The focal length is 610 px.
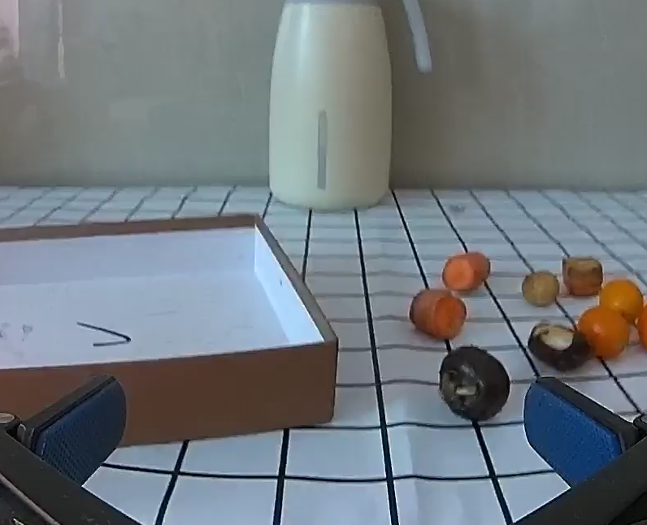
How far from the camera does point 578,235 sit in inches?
22.44

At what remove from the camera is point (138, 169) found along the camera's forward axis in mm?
735

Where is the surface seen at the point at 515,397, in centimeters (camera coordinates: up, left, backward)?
(-7.4, -10.4, -31.4)

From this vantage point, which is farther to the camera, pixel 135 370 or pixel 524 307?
pixel 524 307

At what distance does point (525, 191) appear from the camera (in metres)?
0.718

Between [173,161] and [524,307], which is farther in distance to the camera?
[173,161]

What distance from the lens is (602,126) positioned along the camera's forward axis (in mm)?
711

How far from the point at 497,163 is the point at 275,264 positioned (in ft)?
1.417

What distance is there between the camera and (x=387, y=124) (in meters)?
0.635

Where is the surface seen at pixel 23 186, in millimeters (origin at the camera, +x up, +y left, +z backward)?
(99, 405, -746)

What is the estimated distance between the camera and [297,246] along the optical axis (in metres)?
0.533

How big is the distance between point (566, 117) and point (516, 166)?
91mm

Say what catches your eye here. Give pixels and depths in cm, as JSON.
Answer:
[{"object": "cream thermos jug", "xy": [330, 97], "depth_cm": 58.9}, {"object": "shallow brown box", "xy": [36, 390], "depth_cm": 24.1}]

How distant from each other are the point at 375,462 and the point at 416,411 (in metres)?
0.048

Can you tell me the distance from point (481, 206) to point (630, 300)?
29.7cm

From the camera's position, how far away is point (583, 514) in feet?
0.227

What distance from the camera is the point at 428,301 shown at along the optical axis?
1.221 feet

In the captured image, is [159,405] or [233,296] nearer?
[159,405]
